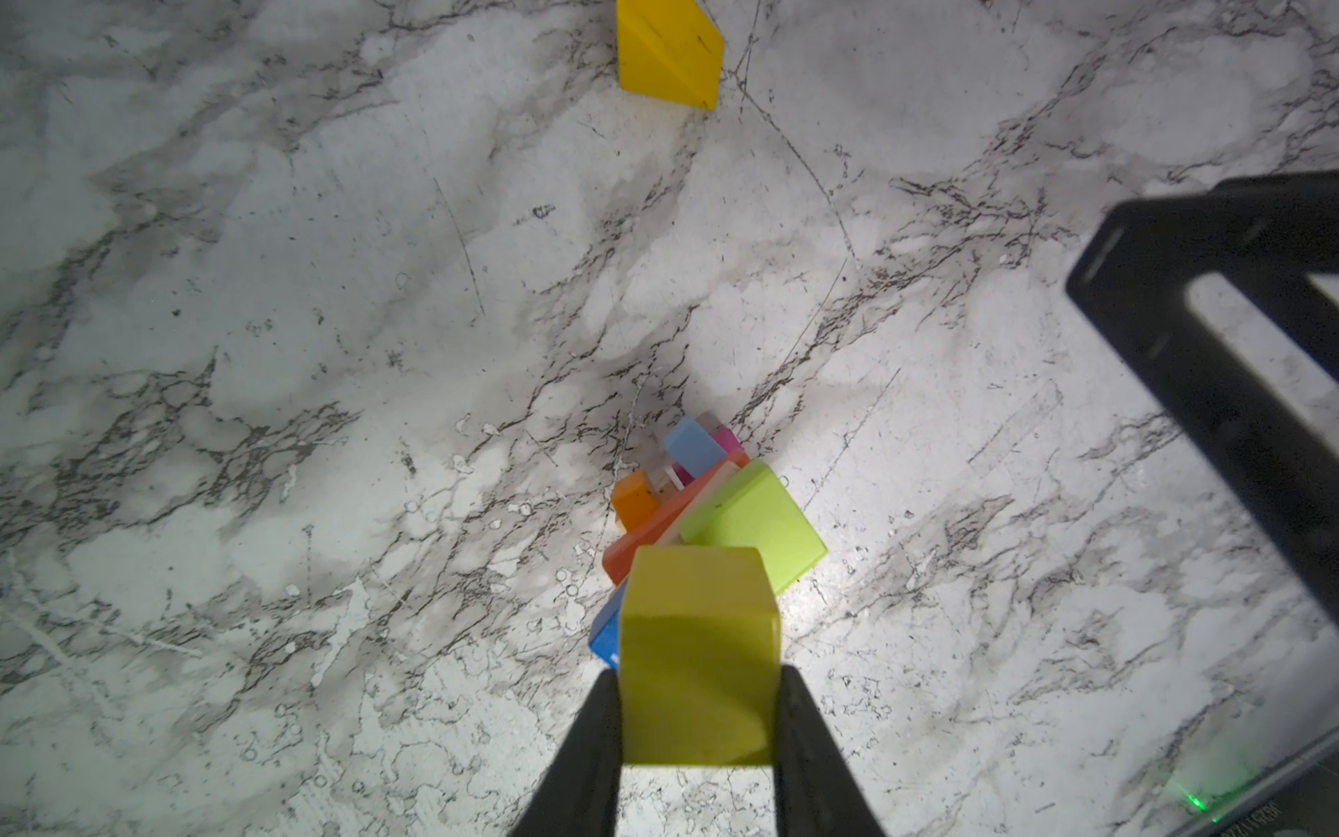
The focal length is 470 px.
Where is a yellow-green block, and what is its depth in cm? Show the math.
Pixel: (699, 623)
Edge pixels: (619, 655), (779, 655)
Apparent size = 779 − 619 = 160 px
True size ≈ 2.9 cm
Distance = focal length × true size / apparent size = 470 × 2.9 / 160 = 8.5 cm
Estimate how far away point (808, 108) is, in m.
0.21
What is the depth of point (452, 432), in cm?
20.1
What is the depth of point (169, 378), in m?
0.19
